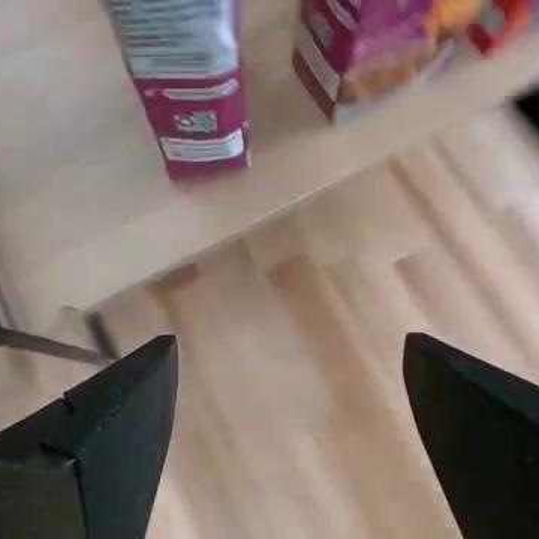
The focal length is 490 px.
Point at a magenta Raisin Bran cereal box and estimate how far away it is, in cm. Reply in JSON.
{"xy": [175, 35], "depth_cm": 15.1}
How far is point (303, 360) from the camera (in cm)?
36.8
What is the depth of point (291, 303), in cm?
38.0
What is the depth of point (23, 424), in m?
0.07
